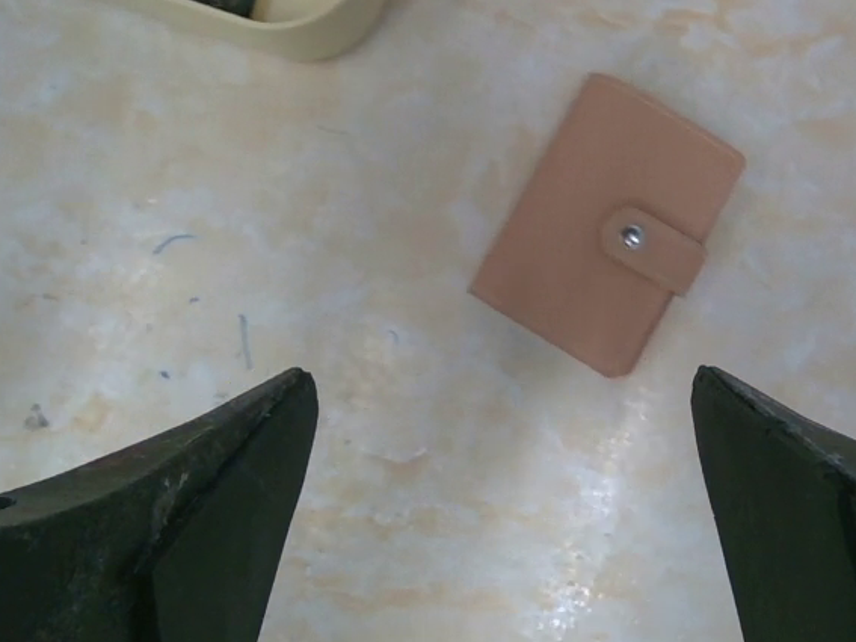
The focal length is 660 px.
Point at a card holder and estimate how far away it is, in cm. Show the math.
Position in the image: (594, 257)
Opposite edges: (549, 340), (677, 115)
Size in the image = √((677 - 549)² + (340 - 115)²) = 259 px
True size ≈ 10.3 cm
Depth = focal length × true size / size in the image = 660 × 10.3 / 259 = 26.2 cm
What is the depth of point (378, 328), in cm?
28.4
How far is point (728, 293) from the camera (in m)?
0.282
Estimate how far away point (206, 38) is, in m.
0.288
